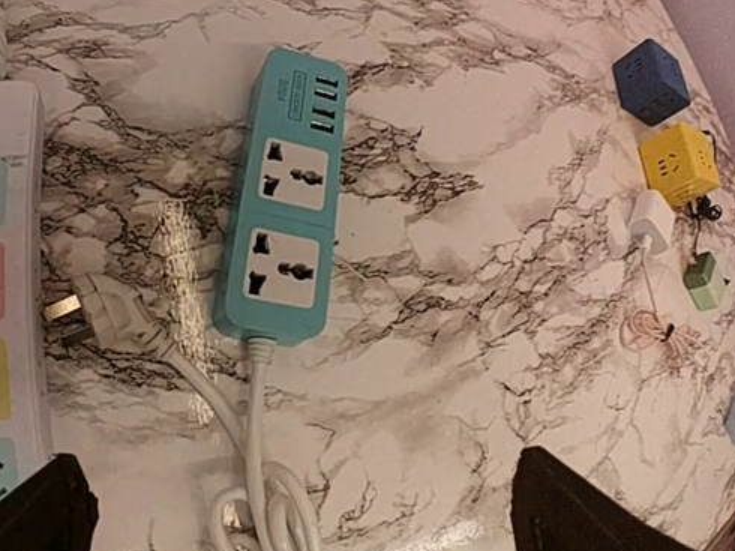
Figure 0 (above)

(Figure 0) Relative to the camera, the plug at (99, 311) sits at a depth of 23cm.
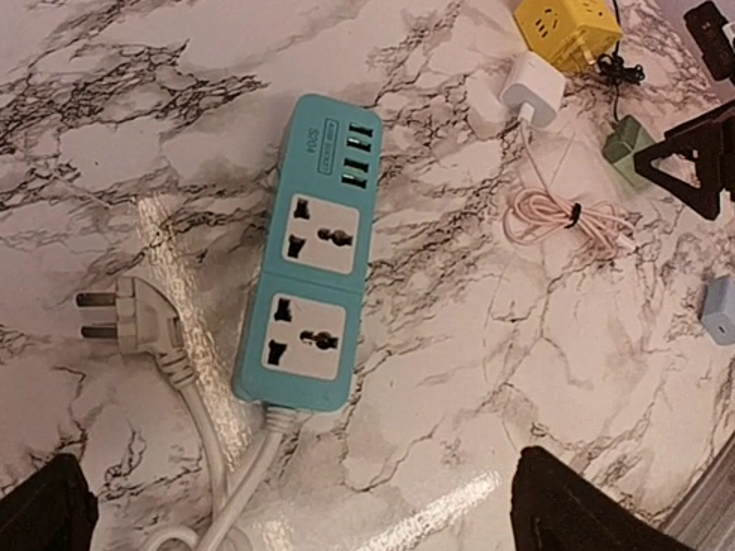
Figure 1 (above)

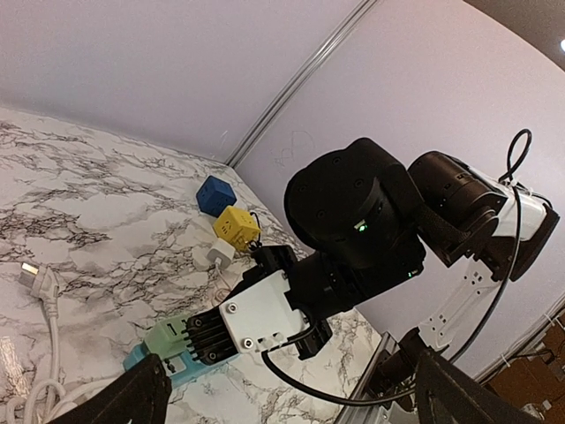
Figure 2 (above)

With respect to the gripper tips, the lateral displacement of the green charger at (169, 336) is 10cm left.
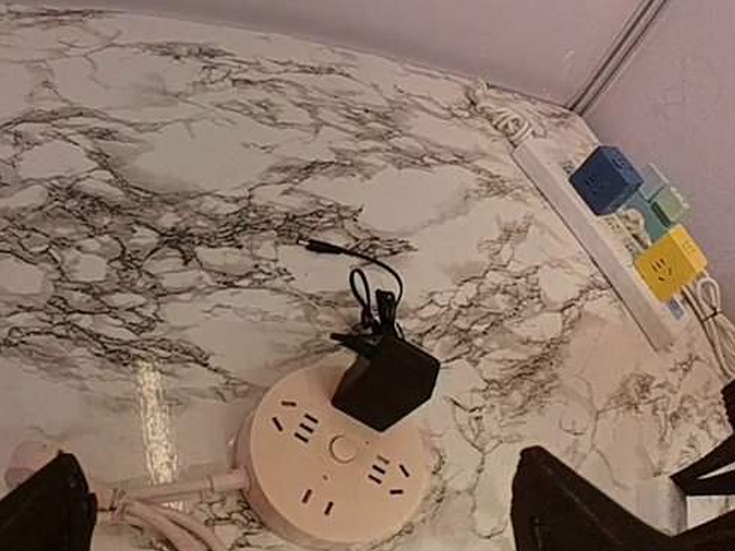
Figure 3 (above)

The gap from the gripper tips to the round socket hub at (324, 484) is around 16cm.
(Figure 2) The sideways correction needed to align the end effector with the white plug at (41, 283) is 23cm left.
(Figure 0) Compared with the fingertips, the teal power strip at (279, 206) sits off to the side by 1cm left.
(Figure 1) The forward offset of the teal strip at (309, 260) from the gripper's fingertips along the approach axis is 14cm.
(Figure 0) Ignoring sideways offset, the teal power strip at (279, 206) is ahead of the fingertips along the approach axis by 16cm.
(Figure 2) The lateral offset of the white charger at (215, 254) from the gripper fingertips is 12cm left.
